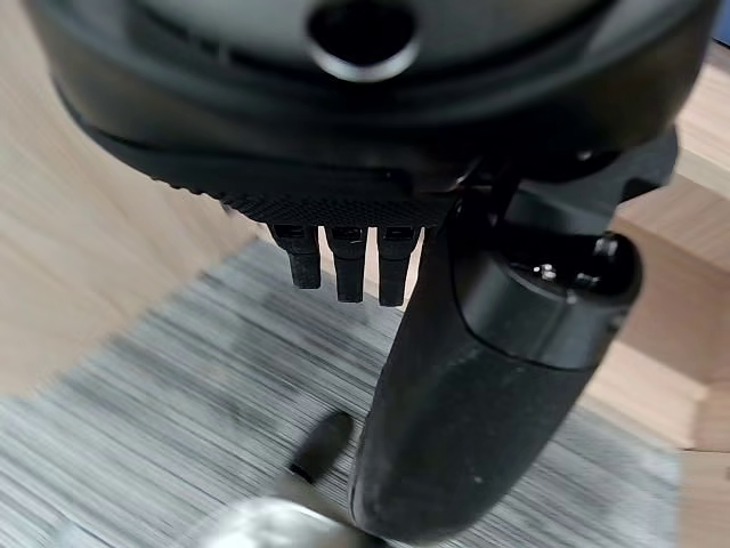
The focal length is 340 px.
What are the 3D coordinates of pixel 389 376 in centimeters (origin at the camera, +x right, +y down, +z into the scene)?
(0.2, 2.2, 8.4)

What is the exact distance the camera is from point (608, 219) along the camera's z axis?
5.6cm

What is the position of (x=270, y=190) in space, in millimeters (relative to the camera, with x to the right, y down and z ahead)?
(-21, -19, 67)

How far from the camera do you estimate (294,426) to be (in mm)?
581

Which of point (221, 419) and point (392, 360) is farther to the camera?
point (221, 419)

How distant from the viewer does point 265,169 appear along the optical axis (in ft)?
0.20

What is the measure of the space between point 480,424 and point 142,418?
0.66 metres

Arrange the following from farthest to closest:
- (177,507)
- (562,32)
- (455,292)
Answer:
(177,507) > (455,292) > (562,32)

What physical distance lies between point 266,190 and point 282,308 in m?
0.58

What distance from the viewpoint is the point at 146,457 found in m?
0.55

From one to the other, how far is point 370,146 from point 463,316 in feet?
0.10

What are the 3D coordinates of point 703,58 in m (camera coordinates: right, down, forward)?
(0.045, -0.032, 0.047)

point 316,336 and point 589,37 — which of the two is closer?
point 589,37

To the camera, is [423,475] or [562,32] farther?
[423,475]

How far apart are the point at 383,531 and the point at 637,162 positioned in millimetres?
107

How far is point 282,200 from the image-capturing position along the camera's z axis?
74 millimetres

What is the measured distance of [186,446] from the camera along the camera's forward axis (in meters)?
0.56

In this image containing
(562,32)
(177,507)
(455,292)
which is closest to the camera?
(562,32)

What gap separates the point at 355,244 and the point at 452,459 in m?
0.09

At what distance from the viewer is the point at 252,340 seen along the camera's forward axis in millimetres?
606

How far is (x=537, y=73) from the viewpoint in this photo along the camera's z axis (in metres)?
0.04

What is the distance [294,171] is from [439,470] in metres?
0.07

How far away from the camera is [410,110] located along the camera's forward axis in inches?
1.83
